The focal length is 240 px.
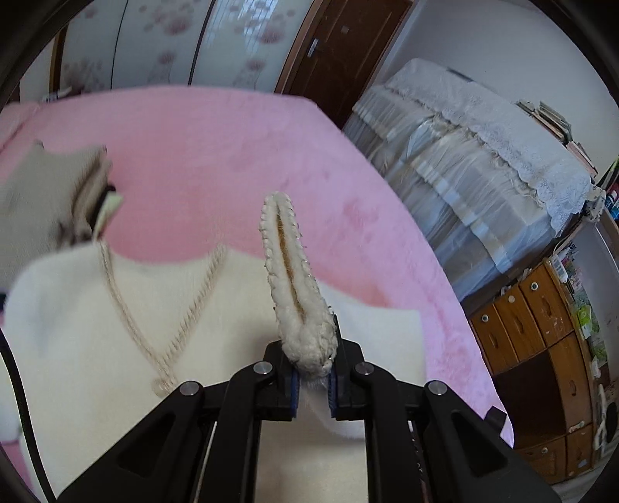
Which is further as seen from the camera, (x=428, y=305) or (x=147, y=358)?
(x=428, y=305)

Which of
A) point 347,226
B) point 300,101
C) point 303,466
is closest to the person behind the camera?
point 303,466

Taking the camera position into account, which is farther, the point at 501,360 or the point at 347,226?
the point at 501,360

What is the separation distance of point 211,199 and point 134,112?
642mm

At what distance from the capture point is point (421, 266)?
0.52 m

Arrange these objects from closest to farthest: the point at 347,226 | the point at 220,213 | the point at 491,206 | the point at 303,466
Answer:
1. the point at 303,466
2. the point at 220,213
3. the point at 347,226
4. the point at 491,206

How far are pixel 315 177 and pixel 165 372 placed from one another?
0.54 metres

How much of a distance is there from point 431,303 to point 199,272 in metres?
0.45

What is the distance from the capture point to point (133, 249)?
302 millimetres

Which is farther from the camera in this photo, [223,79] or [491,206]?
[223,79]

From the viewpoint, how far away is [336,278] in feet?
1.32

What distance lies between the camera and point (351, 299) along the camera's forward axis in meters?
0.37

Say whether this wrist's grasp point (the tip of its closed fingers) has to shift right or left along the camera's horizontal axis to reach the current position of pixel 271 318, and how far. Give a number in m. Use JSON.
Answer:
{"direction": "left", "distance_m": 0.049}

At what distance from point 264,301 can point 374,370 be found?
25.8cm

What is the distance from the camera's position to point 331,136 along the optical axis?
0.84 metres

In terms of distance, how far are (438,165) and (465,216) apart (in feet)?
0.92

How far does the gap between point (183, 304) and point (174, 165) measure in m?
0.36

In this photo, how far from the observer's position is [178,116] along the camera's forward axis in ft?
2.02

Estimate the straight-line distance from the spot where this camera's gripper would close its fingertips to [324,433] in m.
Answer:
0.20

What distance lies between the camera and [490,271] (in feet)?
2.66

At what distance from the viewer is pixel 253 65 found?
52.07 inches

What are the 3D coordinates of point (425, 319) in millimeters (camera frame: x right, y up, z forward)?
(228, -111, 417)

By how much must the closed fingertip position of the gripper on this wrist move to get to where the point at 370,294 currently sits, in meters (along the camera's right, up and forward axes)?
(0.108, -0.021, 0.275)

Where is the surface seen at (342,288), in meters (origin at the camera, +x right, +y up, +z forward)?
(0.057, -0.042, 0.393)

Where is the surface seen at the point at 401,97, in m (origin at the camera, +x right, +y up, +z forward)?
(0.605, 1.075, 1.193)

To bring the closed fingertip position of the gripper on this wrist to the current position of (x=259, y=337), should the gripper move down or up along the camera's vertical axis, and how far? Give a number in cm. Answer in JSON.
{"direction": "down", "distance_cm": 6.0}

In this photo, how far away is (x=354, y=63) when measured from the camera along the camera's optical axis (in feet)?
6.28
